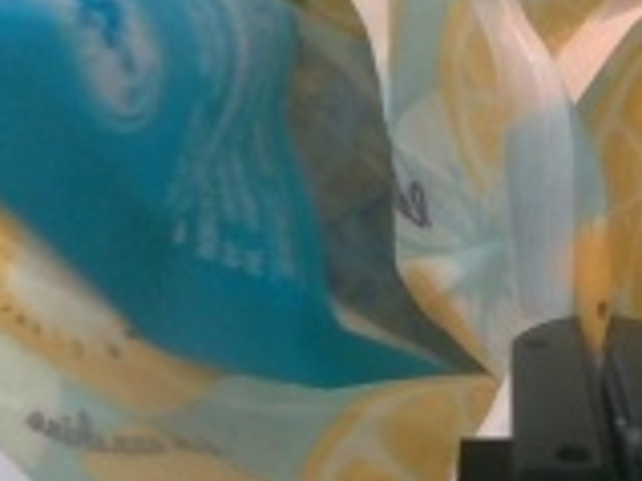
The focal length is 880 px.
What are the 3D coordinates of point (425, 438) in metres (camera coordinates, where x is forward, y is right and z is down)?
(0.135, 0.016, 0.031)

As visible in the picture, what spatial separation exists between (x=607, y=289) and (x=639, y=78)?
33 mm

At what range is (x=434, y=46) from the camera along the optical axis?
0.112 metres

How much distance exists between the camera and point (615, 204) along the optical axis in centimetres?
12.2

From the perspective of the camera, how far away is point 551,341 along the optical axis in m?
0.099

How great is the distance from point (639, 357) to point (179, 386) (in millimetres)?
65

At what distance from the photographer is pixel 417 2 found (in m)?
0.113

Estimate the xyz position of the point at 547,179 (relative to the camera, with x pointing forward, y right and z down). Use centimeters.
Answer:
(11.1, 2.9, -0.8)

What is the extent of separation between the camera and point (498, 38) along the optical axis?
11.4cm

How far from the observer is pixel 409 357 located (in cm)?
13.4

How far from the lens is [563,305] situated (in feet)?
0.366

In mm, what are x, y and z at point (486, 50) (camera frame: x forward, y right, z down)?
(114, 21, -24)

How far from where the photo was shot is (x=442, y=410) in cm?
13.6

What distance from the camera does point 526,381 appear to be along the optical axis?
89 mm
